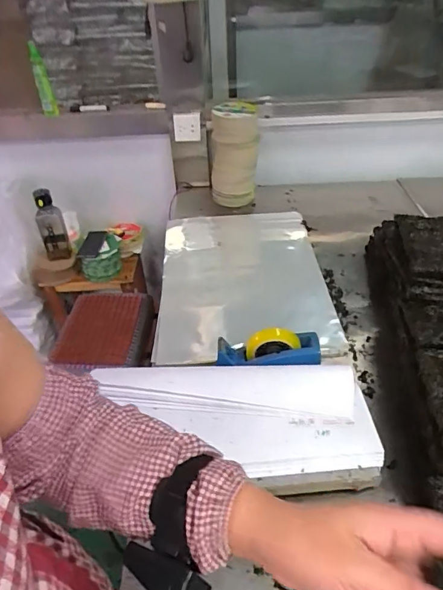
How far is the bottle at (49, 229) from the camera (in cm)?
150.3
